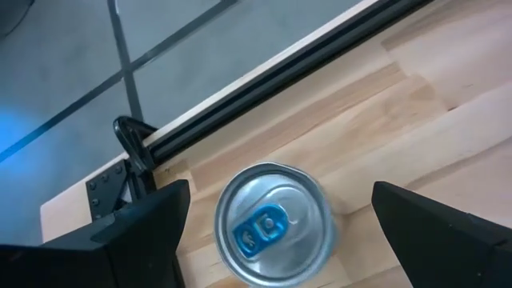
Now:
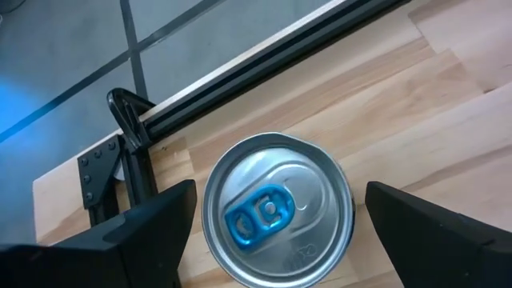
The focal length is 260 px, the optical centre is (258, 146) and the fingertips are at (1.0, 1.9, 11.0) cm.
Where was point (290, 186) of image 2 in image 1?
[283, 205]
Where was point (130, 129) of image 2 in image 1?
[135, 154]
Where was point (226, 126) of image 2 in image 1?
[223, 147]
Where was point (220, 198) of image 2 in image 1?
[228, 216]
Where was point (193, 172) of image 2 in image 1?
[195, 191]
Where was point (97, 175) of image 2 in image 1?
[105, 198]
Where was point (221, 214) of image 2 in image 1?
[229, 229]
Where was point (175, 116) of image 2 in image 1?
[177, 140]
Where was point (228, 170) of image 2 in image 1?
[233, 193]
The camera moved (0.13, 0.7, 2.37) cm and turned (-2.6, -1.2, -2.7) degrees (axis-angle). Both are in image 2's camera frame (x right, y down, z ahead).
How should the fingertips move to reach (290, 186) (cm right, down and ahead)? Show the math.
Match in image 1: (283, 205)
Lens distortion: small
With the camera's turn undone = (283, 205) rotated by (2.6, 1.2, 2.7) degrees = (286, 194)
Parallax in y = 194 - 186 = 8 px, too small to triangulate
Depth ~ 8.8 cm
Right of the camera = (x - centre x) * depth / focal length = (290 - 258) * 8.8 / 260 = 1.1 cm
Down from the camera = (y - centre y) * depth / focal length = (186 - 146) * 8.8 / 260 = 1.4 cm
Offset = (right, down, depth) - fingertips = (1.1, 1.4, 8.8) - (1.0, 1.9, 11.0) = (0.1, -0.5, -2.2) cm
Is that point where the fingertips would close? maybe
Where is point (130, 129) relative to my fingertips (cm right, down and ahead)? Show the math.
Match in image 1: (135, 154)
Lens distortion: small
With the camera's turn undone = (135, 154) rotated by (2.6, 1.2, 2.7) degrees = (142, 137)
Parallax in x = 142 - 130 = 12 px
Pixels from centre = 142 - 258 = -116 px
Depth = (focal length * move right - pixels from centre * move ahead) / parallax = (260 * 0.13 - (-116) * 2.37) / 12 = (33.8 - (-274.92)) / 12 = 308.72 / 12 = 25.7 cm
Right of the camera = (x - centre x) * depth / focal length = (130 - 258) * 25.7 / 260 = -12.7 cm
Down from the camera = (y - centre y) * depth / focal length = (129 - 146) * 25.7 / 260 = -1.7 cm
Offset = (right, down, depth) - fingertips = (-12.7, -1.7, 25.7) - (1.0, 1.9, 11.0) = (-13.7, -3.6, 14.7) cm
Is that point where the fingertips would close? no
